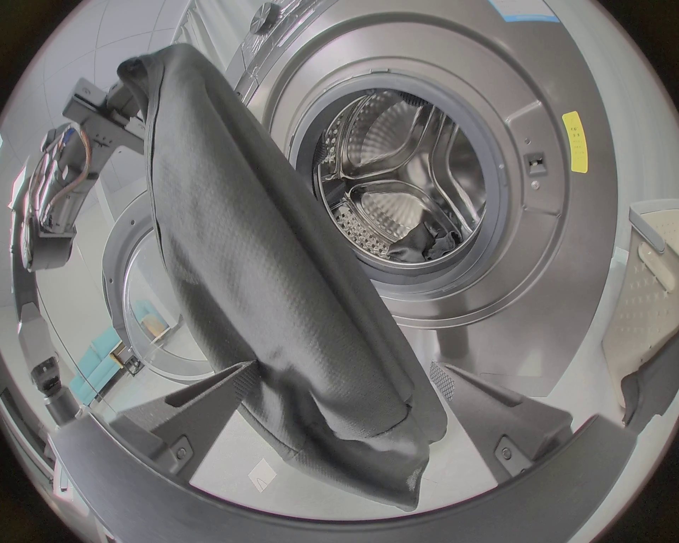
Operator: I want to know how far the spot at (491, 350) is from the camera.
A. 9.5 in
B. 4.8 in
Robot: A
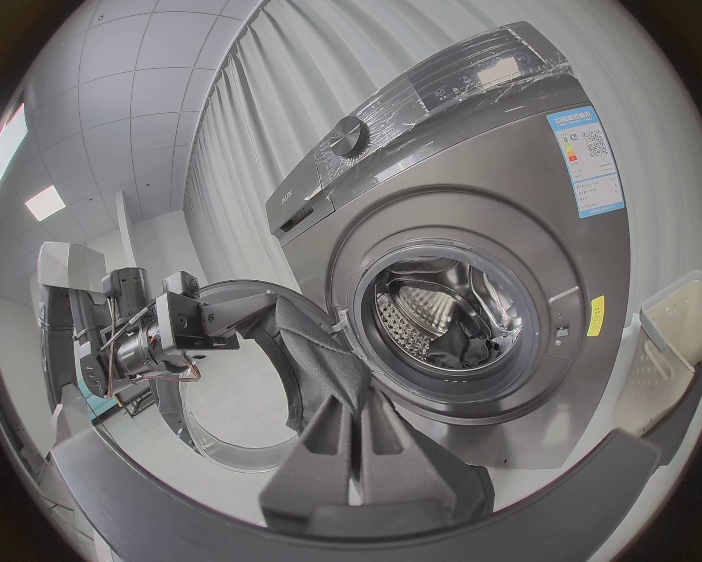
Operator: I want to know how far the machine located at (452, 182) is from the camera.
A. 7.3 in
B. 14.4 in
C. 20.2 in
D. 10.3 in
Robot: A
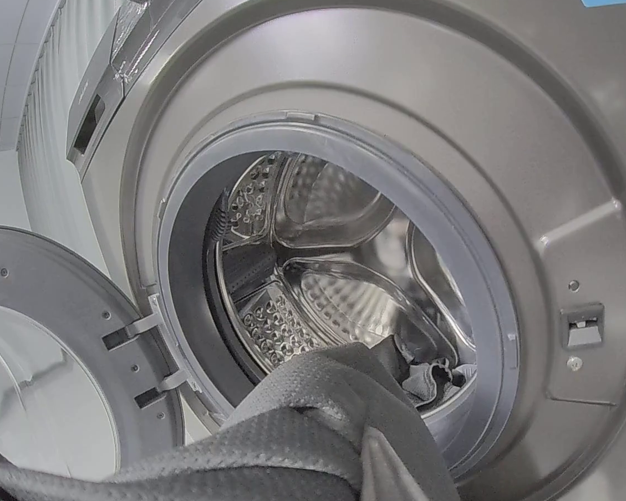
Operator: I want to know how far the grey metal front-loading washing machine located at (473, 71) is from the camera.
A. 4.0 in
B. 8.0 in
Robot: A
